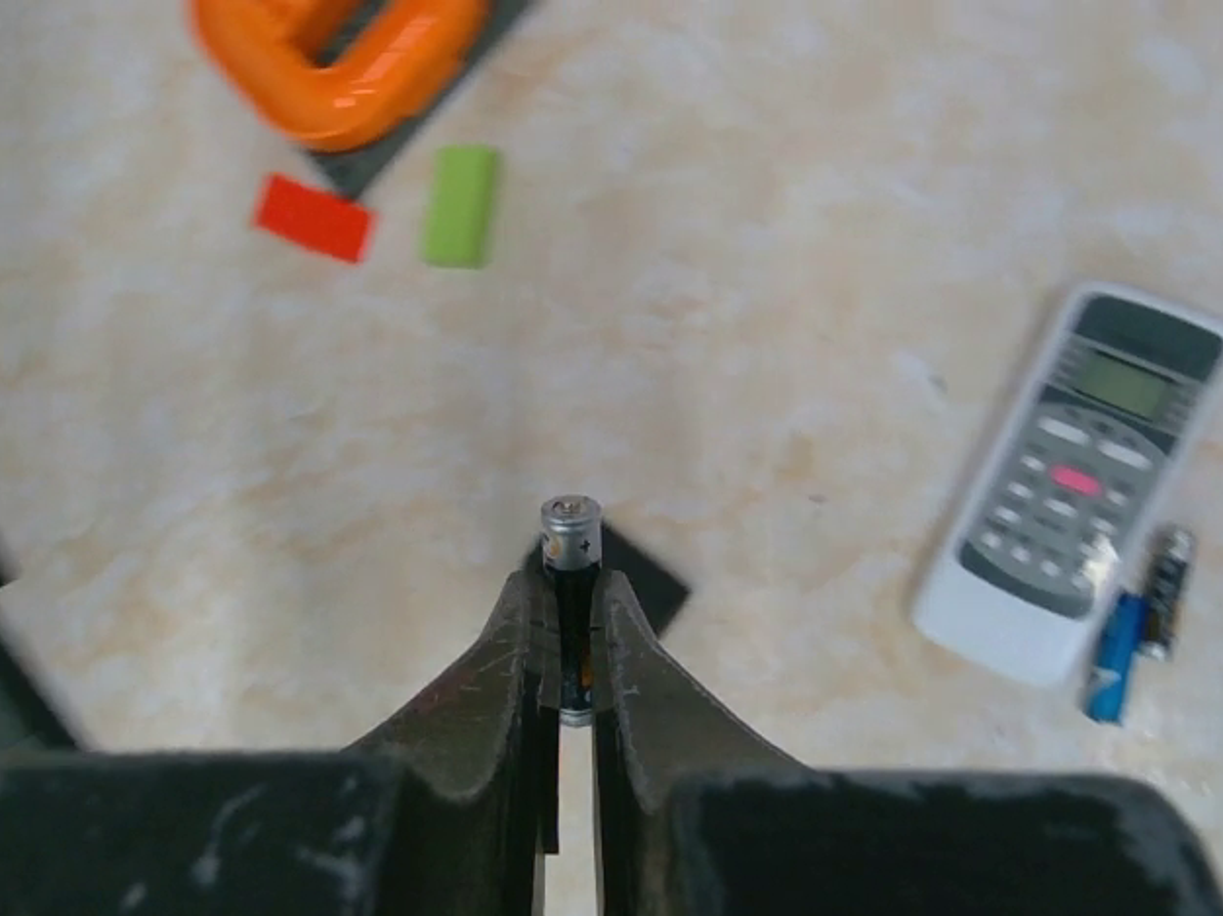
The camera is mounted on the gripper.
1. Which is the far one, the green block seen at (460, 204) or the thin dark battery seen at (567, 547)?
green block
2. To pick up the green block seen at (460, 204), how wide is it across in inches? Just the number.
1.1
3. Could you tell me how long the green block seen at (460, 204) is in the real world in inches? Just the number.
2.1
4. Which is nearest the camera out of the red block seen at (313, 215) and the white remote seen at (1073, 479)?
white remote
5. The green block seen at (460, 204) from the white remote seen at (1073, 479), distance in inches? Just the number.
10.1
